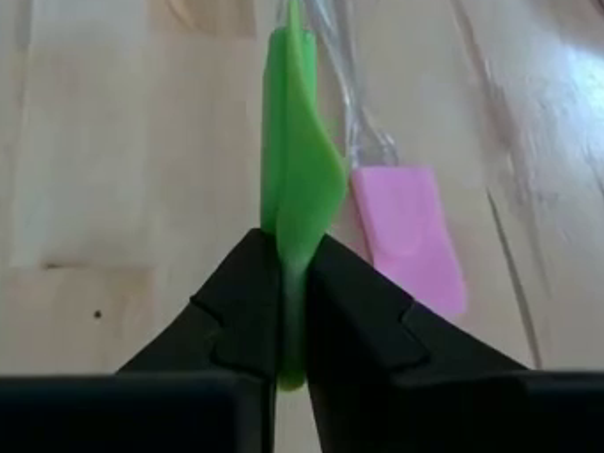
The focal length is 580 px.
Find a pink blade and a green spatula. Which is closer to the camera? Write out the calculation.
Pink blade: pixel (397, 191), depth ~ 21.2 cm
Green spatula: pixel (303, 165), depth ~ 9.5 cm
Compare the depths: 9.5 < 21.2
Answer: green spatula
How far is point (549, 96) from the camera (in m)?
0.259
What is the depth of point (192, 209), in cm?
19.8
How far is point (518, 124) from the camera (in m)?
0.247
